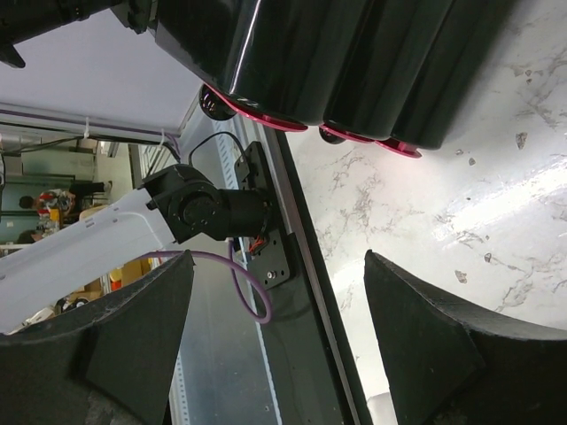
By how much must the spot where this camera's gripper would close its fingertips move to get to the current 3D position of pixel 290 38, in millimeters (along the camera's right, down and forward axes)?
(6, -101, 9)

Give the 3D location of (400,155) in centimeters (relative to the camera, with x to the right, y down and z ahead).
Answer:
(10.4, -5.1, 30.3)

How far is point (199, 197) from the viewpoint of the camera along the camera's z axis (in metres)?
0.377

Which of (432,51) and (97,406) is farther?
(432,51)

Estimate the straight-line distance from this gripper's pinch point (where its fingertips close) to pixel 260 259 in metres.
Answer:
0.321

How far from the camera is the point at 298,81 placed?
0.552 feet

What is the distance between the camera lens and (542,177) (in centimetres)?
21.7

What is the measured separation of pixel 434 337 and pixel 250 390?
48.2 cm

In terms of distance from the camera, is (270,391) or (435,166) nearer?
(435,166)

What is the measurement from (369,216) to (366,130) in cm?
14.4

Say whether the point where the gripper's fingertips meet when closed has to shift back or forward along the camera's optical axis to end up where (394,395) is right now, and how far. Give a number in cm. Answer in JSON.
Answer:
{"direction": "back", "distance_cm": 3.7}

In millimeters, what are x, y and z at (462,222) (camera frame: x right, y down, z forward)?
(136, 7, 258)

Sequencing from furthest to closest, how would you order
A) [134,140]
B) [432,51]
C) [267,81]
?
[134,140] > [432,51] > [267,81]

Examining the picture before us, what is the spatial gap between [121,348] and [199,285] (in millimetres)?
592

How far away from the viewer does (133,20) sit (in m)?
0.313

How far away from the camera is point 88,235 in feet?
1.127

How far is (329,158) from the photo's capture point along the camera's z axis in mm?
378

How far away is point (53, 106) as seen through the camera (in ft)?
2.019

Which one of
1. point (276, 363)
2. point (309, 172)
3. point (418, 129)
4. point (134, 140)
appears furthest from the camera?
point (134, 140)

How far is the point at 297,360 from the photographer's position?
0.412 metres

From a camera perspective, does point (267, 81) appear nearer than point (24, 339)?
No

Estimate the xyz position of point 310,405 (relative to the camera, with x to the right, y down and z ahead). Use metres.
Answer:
(0.033, 0.220, 0.393)

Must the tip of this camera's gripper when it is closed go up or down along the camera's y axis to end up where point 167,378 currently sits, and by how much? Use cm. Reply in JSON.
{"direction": "down", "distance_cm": 3.5}

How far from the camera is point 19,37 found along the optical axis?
0.254m

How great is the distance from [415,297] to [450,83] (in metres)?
0.182

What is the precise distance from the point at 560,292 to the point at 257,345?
370 millimetres

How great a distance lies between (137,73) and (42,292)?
413 millimetres
